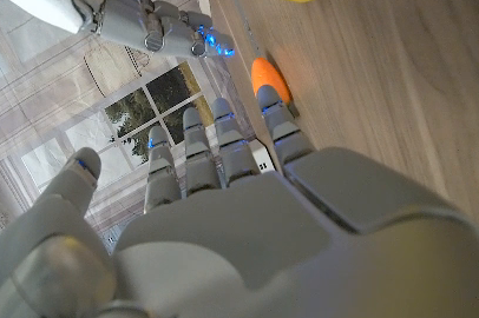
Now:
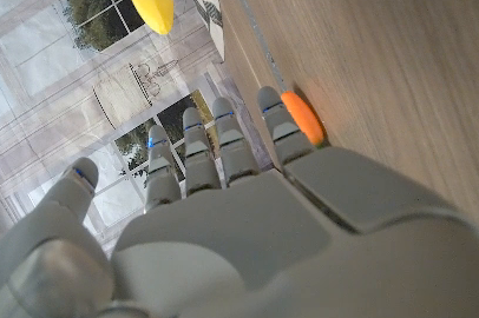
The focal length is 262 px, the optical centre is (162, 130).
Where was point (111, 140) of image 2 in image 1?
[101, 108]
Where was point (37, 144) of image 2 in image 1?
[29, 110]
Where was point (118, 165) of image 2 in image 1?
[107, 132]
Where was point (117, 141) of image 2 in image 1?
[107, 110]
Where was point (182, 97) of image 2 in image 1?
[170, 68]
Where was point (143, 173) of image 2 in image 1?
[131, 142]
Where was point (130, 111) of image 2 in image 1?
[120, 80]
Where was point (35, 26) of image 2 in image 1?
out of view
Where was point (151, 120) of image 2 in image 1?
[140, 90]
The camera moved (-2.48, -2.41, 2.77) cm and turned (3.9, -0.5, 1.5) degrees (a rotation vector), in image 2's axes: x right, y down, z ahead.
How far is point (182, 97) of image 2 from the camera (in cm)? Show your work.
Match in image 1: (170, 68)
Lens distortion: small, but non-square pixels can throw off triangulation
Depth ≈ 64.5 cm
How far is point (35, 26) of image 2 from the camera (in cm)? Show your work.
Match in image 1: out of view, so can't triangulate
Depth ≈ 63.9 cm
